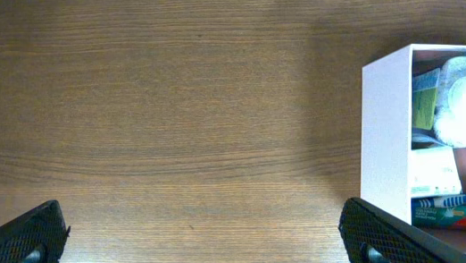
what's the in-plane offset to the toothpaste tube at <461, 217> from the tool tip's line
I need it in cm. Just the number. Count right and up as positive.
28.9, -17.7
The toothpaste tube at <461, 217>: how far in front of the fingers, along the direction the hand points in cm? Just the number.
16.9
